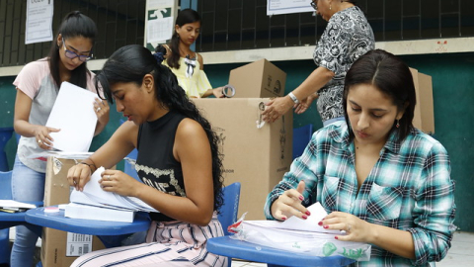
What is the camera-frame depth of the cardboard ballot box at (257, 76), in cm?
322.1
